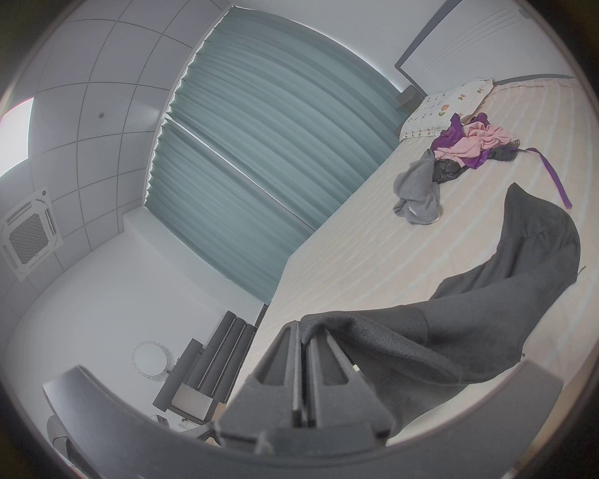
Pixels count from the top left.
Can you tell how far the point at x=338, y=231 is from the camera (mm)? 1006 millimetres.
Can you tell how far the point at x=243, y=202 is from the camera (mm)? 1874 millimetres.
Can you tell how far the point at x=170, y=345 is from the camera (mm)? 1596 millimetres.
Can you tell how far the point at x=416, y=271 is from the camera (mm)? 341 millimetres.
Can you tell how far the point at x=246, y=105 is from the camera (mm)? 1328 millimetres.
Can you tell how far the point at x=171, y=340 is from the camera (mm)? 1646 millimetres.
